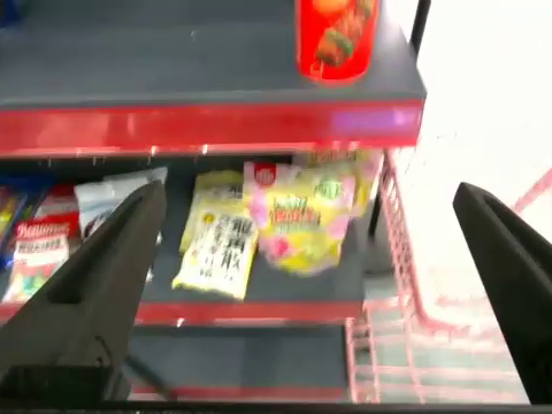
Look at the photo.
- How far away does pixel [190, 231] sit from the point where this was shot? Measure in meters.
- That's 0.715 meters.
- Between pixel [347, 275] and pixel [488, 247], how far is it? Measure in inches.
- Approximately 22.5 inches.
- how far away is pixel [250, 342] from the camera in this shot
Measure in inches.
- 38.6 inches, roughly.
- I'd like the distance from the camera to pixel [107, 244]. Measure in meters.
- Maybe 0.092 meters.
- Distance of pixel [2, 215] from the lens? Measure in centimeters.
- The depth is 75.0 centimeters.
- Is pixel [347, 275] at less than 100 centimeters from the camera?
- Yes.
